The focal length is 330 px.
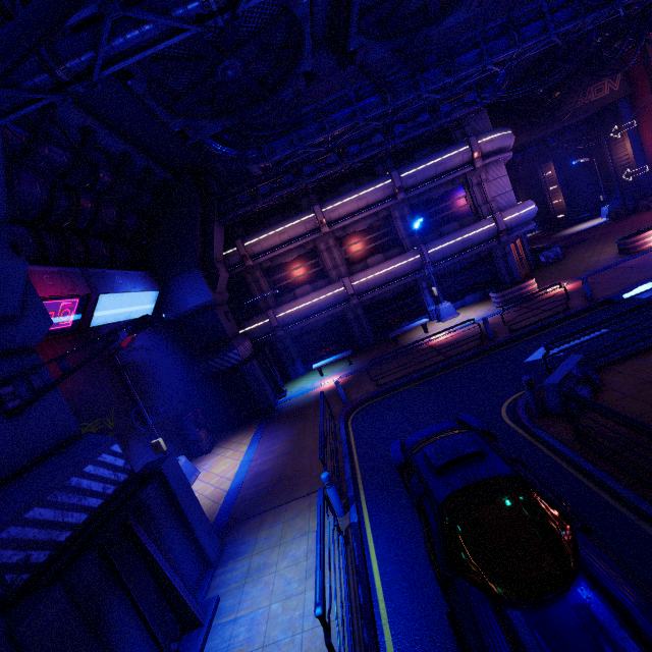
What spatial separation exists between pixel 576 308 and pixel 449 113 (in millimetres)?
11292

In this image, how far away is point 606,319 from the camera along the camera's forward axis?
8641 mm

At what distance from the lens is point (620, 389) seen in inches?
305

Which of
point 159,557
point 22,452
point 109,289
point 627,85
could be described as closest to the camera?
point 22,452

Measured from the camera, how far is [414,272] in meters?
20.3

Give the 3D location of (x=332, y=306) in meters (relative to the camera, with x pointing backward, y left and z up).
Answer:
(-20.53, -0.42, 1.25)

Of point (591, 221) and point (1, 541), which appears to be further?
point (591, 221)

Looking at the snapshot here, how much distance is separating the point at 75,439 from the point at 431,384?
1097 centimetres

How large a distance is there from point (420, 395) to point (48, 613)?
10.7 meters

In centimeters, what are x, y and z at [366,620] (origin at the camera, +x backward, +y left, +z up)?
(-510, -63, -462)

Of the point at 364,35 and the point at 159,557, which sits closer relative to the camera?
the point at 159,557

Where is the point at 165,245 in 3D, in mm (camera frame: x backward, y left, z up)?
(-16188, 7967, 4022)

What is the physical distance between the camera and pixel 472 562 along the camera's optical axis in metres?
4.04

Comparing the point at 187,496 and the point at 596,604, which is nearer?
the point at 596,604

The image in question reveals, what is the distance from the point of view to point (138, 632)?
17.6 ft

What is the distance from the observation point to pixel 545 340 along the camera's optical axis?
482 inches

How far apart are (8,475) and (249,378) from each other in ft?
37.8

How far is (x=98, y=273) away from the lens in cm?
1216

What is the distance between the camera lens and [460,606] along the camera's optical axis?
3855 millimetres

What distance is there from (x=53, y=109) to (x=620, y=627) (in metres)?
14.1

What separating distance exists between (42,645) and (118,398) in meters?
9.32

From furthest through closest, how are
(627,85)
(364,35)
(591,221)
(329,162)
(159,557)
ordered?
(591,221) → (627,85) → (329,162) → (364,35) → (159,557)

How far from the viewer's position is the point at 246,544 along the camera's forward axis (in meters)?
7.93
